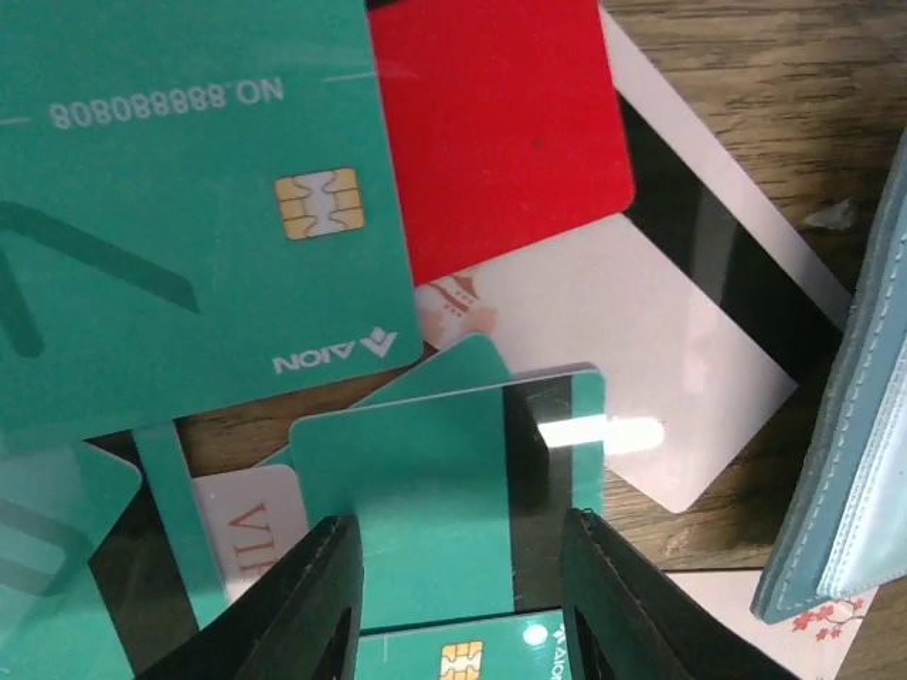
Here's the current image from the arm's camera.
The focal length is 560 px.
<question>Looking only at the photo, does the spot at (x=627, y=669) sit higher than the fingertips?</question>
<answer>No</answer>
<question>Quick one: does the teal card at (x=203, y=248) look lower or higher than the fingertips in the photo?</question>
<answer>Higher</answer>
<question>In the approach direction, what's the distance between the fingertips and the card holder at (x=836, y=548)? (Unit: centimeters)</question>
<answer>0.7 centimeters</answer>
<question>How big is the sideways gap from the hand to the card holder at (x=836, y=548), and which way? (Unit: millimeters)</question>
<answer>71 millimeters right</answer>
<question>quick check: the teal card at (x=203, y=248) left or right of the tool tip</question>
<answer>Left</answer>
